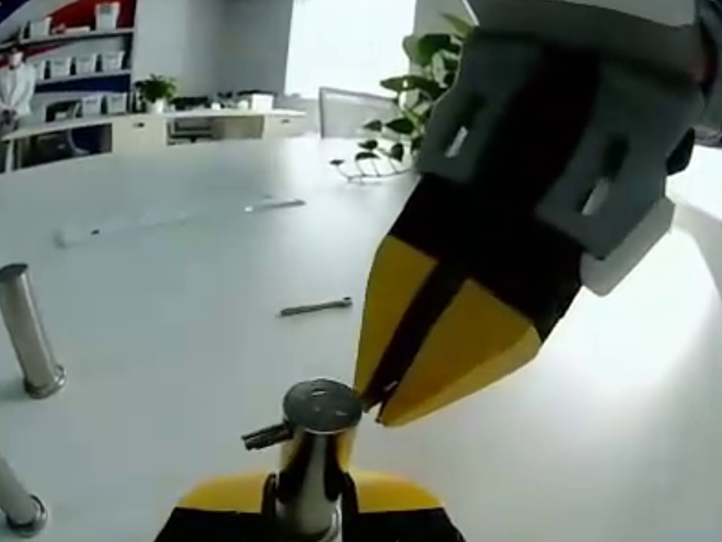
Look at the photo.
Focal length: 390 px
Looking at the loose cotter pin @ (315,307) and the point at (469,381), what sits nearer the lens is the point at (469,381).
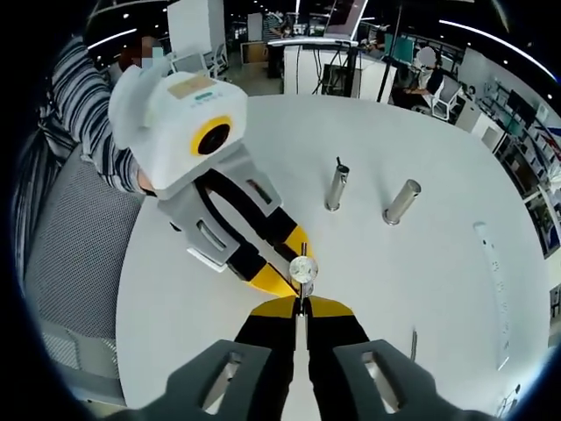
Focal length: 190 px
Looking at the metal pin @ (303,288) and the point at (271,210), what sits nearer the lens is the metal pin @ (303,288).
